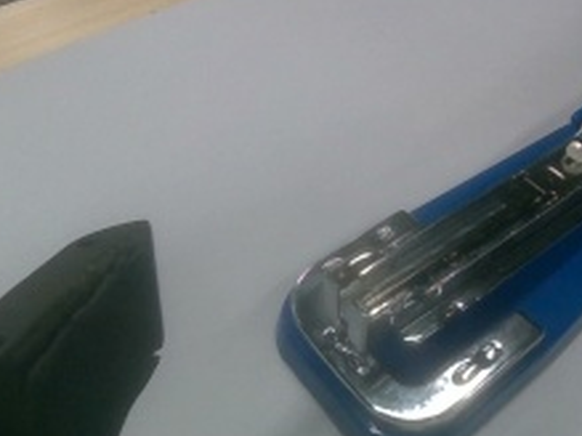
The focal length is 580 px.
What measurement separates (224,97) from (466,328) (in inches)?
5.54

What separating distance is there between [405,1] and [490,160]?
0.377 feet

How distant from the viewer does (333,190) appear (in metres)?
0.195

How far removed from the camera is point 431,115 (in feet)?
0.709

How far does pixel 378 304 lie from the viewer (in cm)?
12.7

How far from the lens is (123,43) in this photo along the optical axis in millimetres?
261

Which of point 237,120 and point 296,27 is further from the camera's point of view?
point 296,27

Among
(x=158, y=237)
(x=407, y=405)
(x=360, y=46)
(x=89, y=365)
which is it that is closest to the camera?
(x=89, y=365)

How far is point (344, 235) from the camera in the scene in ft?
0.594

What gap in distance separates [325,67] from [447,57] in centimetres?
5.3

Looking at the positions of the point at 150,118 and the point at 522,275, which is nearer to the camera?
the point at 522,275

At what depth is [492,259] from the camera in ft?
0.450

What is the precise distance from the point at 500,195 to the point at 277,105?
0.354ft

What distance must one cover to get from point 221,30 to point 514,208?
6.76 inches

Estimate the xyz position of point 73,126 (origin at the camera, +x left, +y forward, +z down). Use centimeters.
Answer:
(8.1, 22.5, -3.5)

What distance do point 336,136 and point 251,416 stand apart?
10.7 cm

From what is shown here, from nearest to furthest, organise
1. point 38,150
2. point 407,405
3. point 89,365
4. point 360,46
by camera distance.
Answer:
point 89,365
point 407,405
point 38,150
point 360,46

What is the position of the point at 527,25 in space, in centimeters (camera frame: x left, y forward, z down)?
(-10.9, 25.4, -8.9)

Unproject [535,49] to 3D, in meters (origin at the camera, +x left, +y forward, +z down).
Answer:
(-0.107, 0.242, -0.074)

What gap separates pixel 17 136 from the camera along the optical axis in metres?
0.223

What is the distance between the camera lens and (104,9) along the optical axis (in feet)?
1.083

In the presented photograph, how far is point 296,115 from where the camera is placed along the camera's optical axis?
0.221 m
